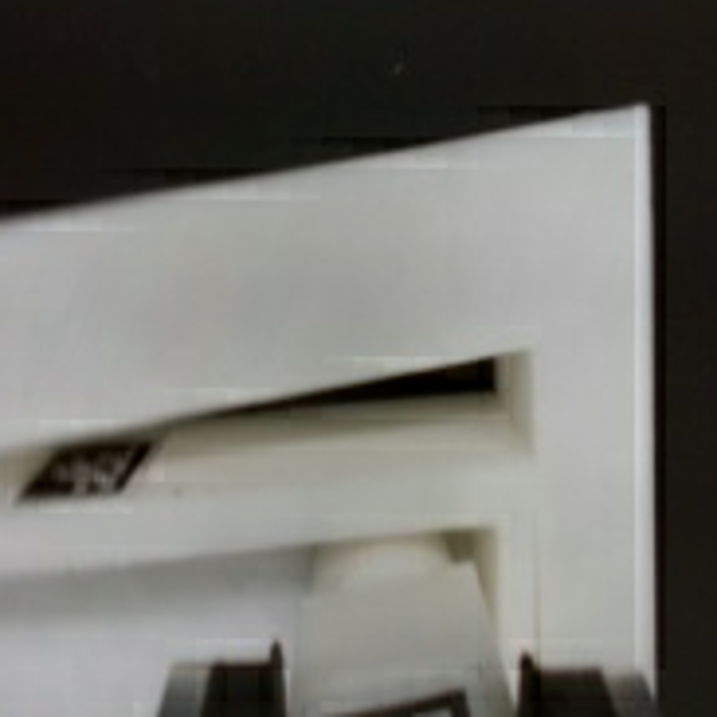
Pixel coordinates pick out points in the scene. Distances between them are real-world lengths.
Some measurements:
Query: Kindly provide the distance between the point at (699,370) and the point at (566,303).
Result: 42 mm.
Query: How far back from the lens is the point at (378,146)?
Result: 127 mm.
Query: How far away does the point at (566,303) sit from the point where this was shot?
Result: 110 mm.
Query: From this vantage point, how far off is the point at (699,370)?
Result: 132 mm.
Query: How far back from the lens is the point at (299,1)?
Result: 123 mm.
